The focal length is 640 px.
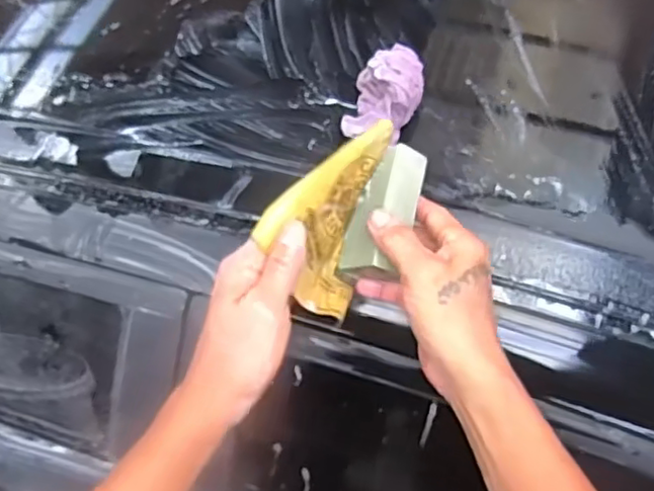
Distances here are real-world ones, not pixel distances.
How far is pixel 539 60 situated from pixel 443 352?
0.458m

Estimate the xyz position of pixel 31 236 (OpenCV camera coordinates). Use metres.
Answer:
(-0.325, -0.011, 0.707)

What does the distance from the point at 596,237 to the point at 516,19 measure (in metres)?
0.291

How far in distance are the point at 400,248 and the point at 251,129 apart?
33.1 cm

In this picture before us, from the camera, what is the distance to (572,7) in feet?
2.478

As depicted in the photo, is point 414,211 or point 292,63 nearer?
point 414,211

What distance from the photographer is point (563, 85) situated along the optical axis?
705 mm

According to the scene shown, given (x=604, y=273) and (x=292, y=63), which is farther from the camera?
(x=292, y=63)

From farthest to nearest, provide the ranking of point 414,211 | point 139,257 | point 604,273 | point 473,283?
point 139,257
point 604,273
point 414,211
point 473,283

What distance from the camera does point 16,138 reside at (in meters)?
0.732

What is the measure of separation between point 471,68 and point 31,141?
1.668 ft

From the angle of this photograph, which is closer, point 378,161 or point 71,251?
point 378,161

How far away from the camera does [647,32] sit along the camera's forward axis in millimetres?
728

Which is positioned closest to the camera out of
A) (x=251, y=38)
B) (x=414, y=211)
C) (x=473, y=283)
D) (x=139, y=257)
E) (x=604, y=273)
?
(x=473, y=283)

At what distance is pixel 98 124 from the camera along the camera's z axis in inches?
28.50

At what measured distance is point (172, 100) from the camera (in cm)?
72.7

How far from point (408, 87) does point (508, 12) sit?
207 mm

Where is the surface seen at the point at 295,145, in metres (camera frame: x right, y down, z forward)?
(-0.035, -0.110, 0.689)

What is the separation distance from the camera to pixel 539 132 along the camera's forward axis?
677 mm

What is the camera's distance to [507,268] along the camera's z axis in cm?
62.5

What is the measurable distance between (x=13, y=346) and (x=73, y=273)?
0.671ft

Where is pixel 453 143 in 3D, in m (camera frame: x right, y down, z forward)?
(0.135, -0.110, 0.677)

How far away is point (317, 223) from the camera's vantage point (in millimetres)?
455
